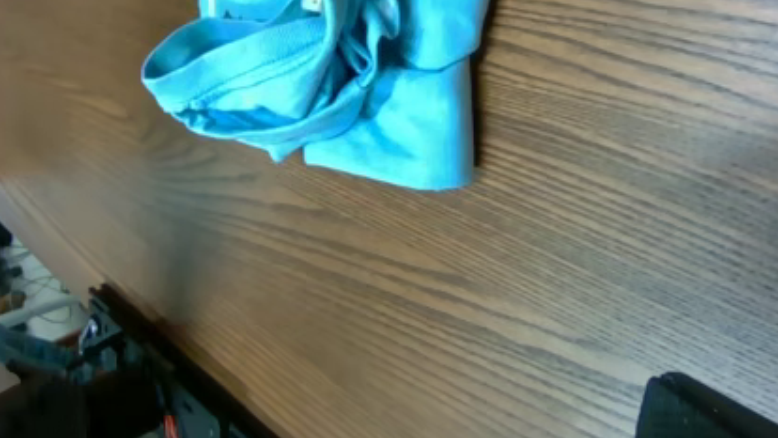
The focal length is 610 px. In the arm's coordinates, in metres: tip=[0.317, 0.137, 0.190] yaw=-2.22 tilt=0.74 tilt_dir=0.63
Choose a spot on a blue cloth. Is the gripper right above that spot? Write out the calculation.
Blue cloth: pixel (314, 68)
Going straight down, the gripper lands at: (694, 183)
Gap right in the picture ≈ -0.140 m
Gap up in the picture ≈ 0.043 m
Picture right, in the arm's axes = (cos(yaw), sin(yaw)) = (cos(-2.22), sin(-2.22)) = (-0.605, -0.797)
Picture up, in the arm's axes = (-sin(yaw), cos(yaw)) = (0.797, -0.605)
Move = gap right · picture right + gap up · picture up = -0.140 · (-0.605, -0.797) + 0.043 · (0.797, -0.605) = (0.119, 0.086) m
New position = tip + move = (0.317, 0.137) + (0.119, 0.086) = (0.436, 0.223) m
Distance to move = √(0.119² + 0.086²) = 0.147 m
Lined up (within 0.02 m)? 0.147 ≥ 0.02, so no
